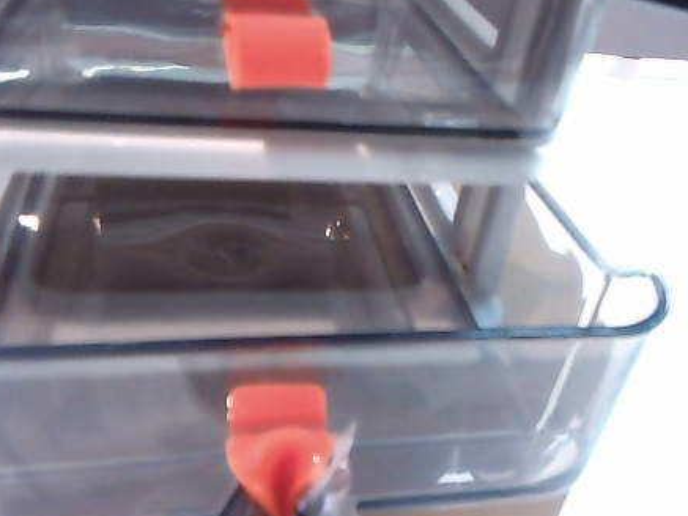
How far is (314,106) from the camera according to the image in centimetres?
14.0

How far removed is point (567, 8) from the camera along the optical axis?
140 millimetres

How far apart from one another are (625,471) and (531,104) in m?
0.186

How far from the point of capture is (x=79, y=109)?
5.34 inches

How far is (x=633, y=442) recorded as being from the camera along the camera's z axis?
0.963 ft

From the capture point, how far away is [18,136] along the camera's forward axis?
0.134 metres

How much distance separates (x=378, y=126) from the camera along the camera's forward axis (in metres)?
0.143

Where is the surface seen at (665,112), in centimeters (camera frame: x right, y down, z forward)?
(29.7, -13.5, 65.5)

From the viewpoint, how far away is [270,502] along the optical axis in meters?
0.092

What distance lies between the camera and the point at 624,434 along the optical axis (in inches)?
11.66

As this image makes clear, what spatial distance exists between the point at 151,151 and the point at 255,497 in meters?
0.073

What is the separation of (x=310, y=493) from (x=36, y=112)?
0.090 m

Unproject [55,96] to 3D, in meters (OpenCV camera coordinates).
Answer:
(-0.055, -0.031, 0.136)

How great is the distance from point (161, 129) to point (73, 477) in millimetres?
66

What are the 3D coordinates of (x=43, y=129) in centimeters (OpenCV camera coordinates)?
(-5.7, -2.4, 13.5)

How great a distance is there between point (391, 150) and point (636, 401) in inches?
8.81

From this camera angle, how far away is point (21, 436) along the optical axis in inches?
4.99
